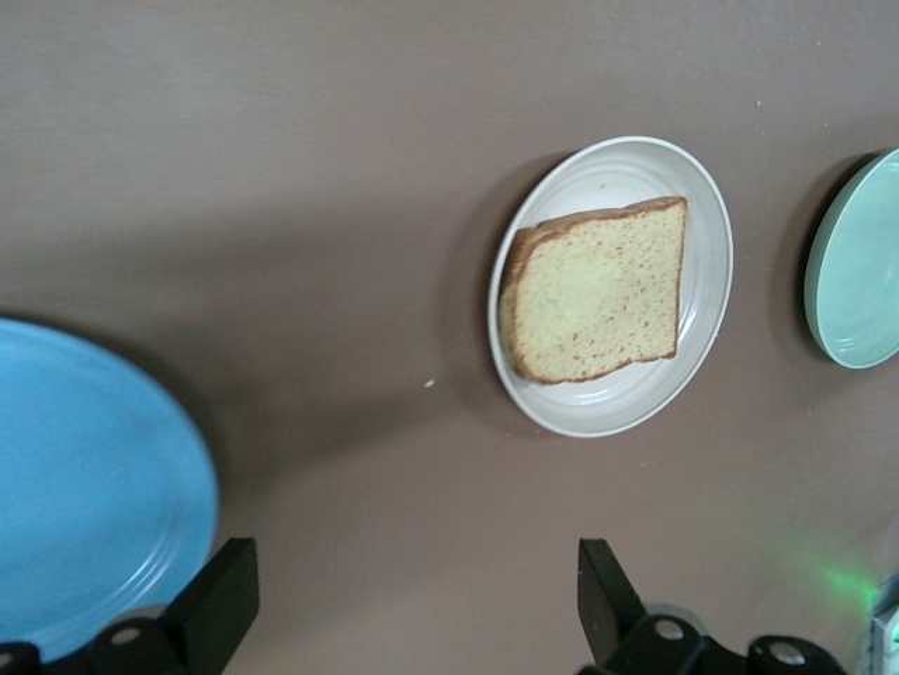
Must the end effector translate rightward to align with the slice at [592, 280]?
yes
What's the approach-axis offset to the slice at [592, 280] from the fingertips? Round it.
0.21 m ahead.
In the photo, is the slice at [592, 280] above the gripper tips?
Yes.
